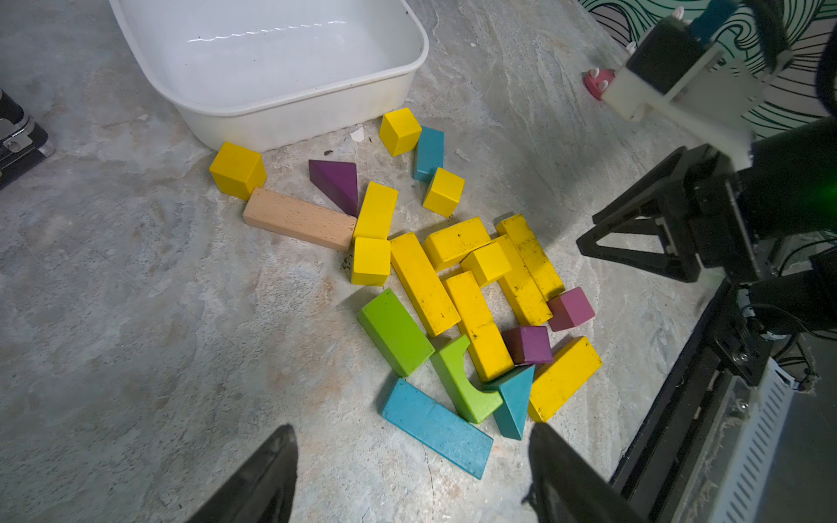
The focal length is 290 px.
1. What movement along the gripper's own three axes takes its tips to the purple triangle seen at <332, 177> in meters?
left: 0.071, up: 0.037, forward: 0.201
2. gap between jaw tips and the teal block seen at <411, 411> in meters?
0.140
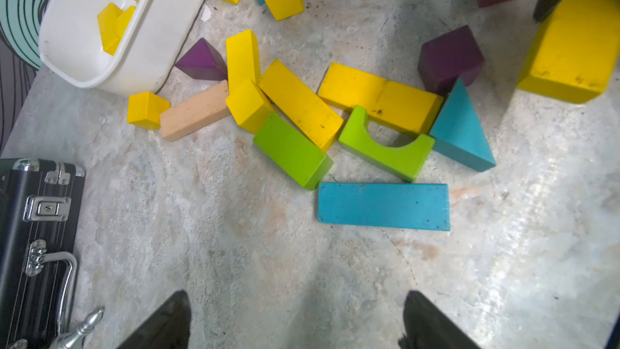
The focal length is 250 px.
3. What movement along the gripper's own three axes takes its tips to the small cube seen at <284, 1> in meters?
left: 0.011, up: 0.109, forward: 0.204
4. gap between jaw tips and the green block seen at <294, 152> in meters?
0.111
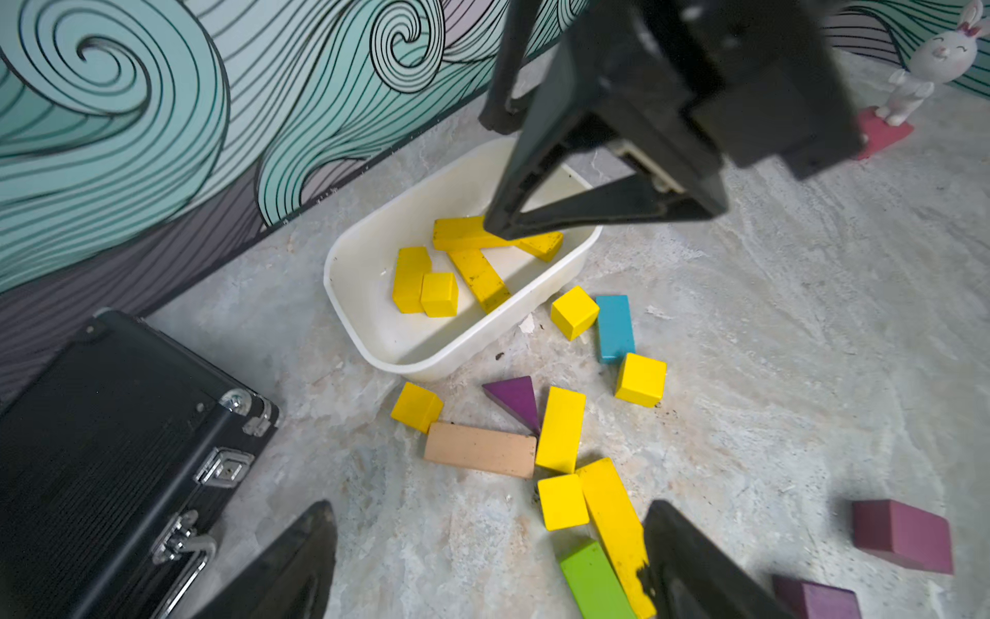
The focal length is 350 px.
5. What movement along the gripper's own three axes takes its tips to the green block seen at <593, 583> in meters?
right: 0.066, down: 0.153, forward: 0.062
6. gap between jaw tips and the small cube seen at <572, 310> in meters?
0.230
